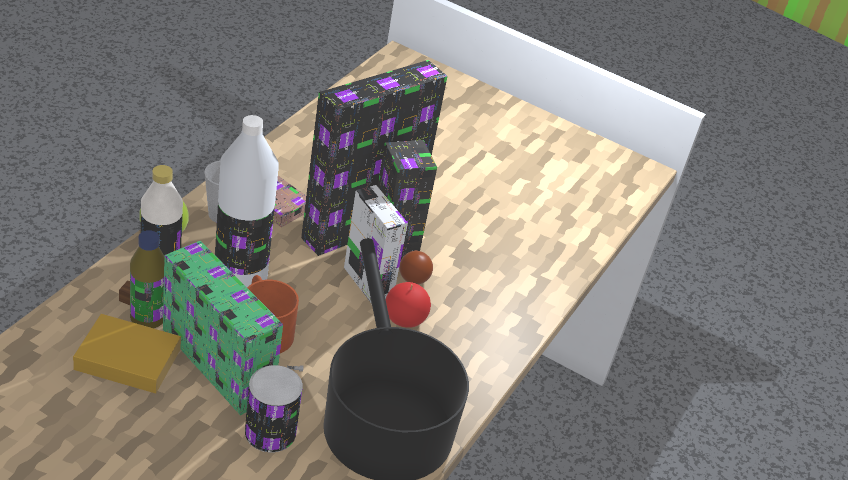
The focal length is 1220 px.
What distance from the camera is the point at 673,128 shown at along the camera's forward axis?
93.59 inches

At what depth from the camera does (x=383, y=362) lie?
185.0 cm

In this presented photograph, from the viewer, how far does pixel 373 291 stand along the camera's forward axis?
184.5 centimetres

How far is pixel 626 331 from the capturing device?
117.38 inches

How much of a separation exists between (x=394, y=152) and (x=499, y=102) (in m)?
0.596

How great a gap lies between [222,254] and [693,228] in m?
1.751

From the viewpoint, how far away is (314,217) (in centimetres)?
203.7

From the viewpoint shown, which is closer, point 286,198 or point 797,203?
point 286,198

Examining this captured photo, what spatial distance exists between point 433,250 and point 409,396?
349 mm

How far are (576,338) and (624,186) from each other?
1.798 feet

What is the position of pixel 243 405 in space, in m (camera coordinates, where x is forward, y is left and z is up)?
(1.774, 0.262, -0.240)

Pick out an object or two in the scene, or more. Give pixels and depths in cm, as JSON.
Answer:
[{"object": "box", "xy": [382, 231], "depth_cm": 190.6}]

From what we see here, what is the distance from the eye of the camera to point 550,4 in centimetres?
414.1

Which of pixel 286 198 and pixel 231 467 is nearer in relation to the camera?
pixel 231 467

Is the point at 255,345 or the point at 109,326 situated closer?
the point at 255,345

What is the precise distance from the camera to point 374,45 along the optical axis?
3.775 meters

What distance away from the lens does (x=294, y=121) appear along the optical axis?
2.347m

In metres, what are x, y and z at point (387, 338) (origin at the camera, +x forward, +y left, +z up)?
(1.818, 0.054, -0.147)
